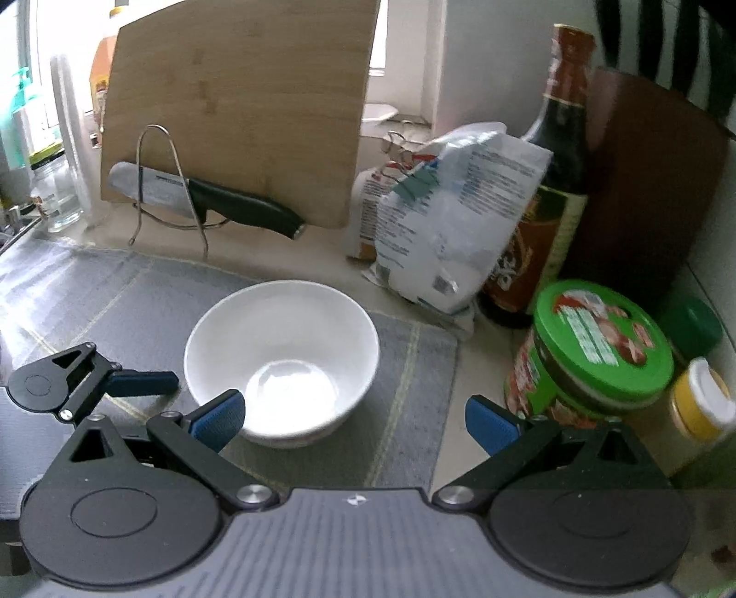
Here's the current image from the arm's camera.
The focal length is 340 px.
Prompt: From this vantage point, how far off is the point at (x=249, y=413)?
Response: 0.202 metres

Prompt: Which lies at a shorter distance from the camera: the point at (x=100, y=255) or the point at (x=634, y=386)?
Response: the point at (x=634, y=386)

Prompt: Q: distance between the point at (x=634, y=386) and the point at (x=566, y=255)?
Response: 0.126 metres

